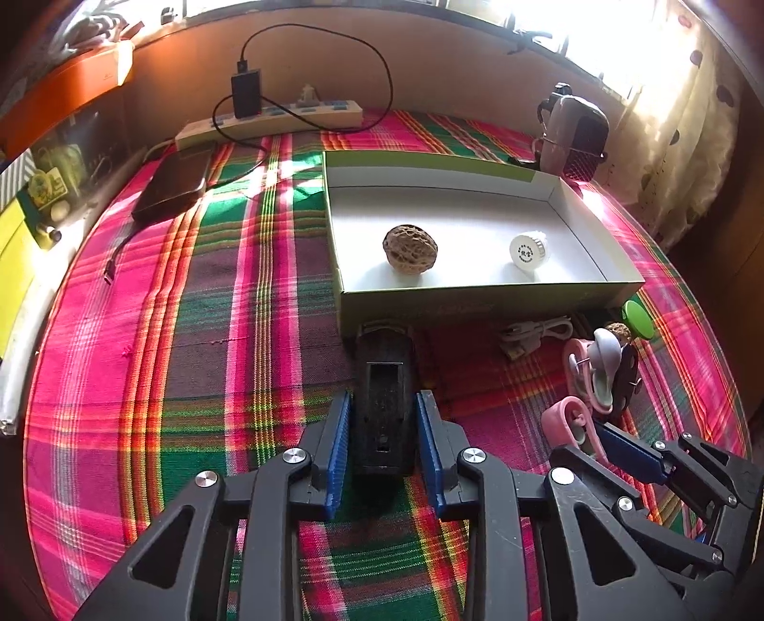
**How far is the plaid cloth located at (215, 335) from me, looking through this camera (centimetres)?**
14.0 cm

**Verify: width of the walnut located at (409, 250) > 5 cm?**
no

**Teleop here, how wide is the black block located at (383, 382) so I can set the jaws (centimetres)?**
2.4 cm

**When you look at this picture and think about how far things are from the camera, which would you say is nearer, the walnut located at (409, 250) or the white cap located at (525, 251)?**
the walnut

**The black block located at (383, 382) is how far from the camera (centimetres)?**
11.4 cm

